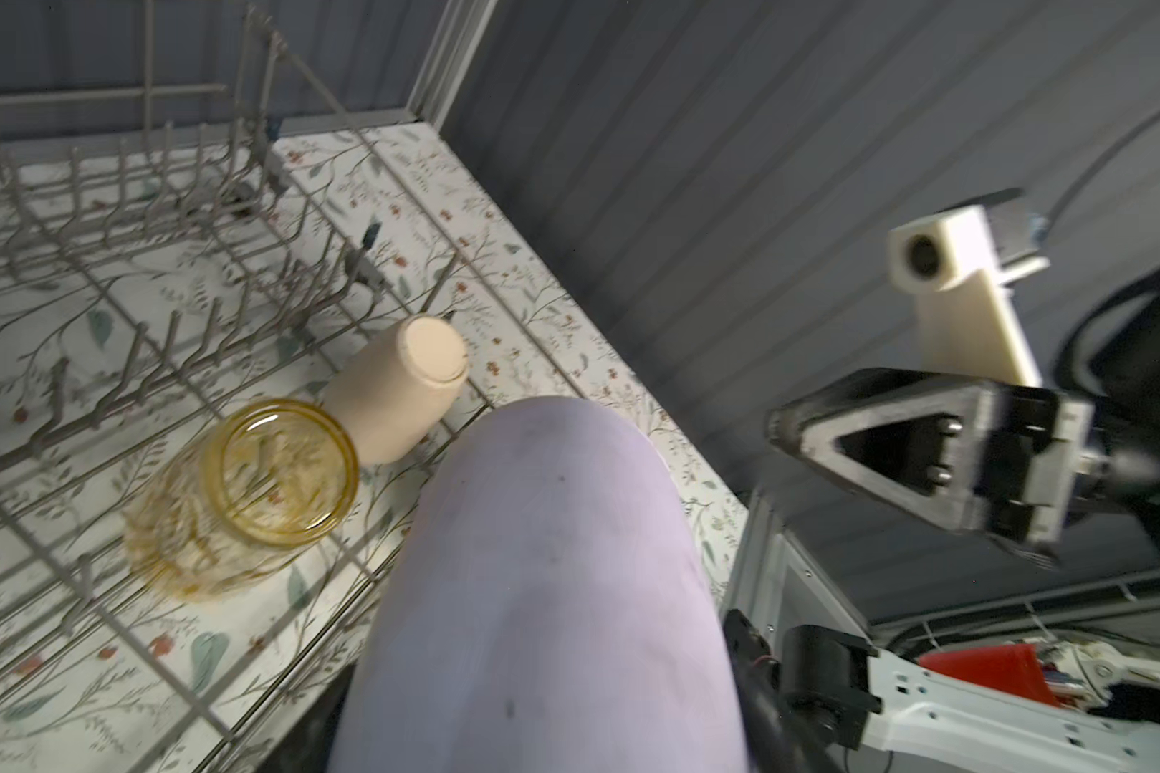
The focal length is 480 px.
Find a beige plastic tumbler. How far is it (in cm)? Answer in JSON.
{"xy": [392, 392], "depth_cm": 30.8}
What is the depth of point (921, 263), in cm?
24.0
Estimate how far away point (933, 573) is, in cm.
66.8
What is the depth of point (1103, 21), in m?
0.386
